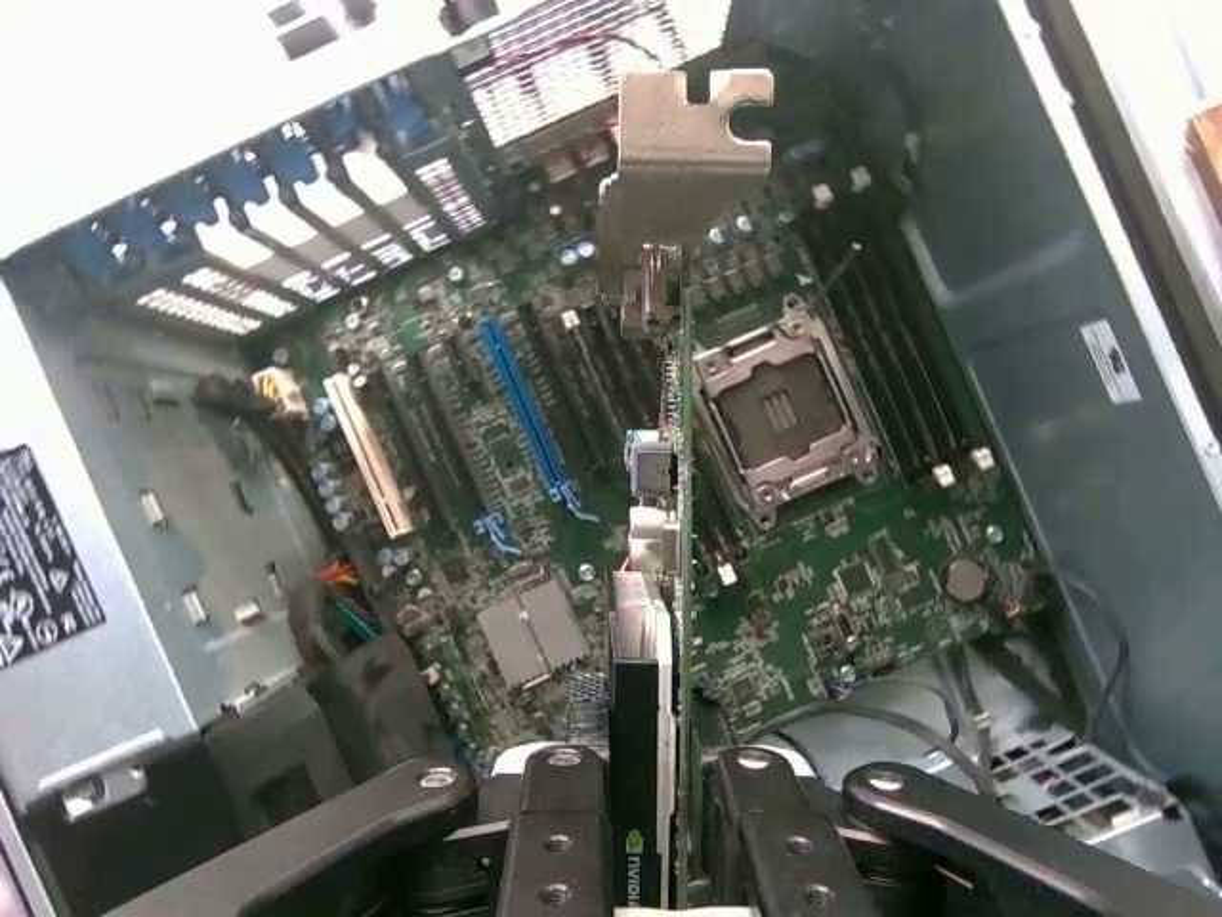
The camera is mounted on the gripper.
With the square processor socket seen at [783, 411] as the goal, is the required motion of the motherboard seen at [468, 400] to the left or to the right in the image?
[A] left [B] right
[B] right
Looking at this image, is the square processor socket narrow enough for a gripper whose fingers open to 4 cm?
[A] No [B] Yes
[A] No
